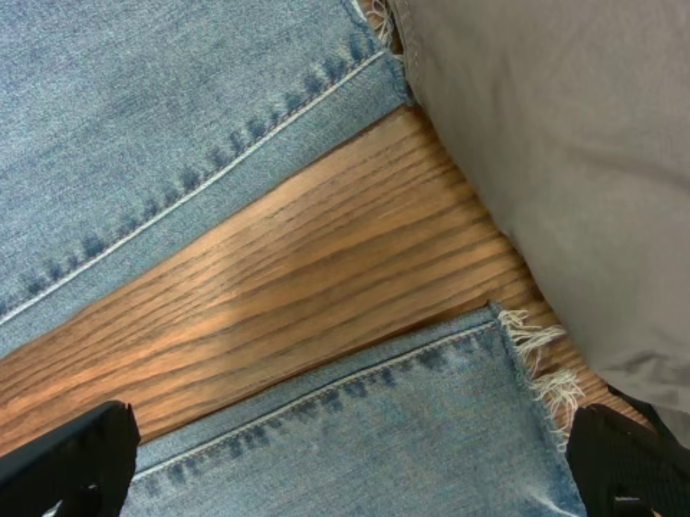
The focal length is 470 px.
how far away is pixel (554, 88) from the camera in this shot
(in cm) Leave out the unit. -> 14.6
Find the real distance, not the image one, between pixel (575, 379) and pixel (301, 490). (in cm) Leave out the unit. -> 13.0
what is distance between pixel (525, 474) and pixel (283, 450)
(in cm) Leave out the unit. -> 10.9
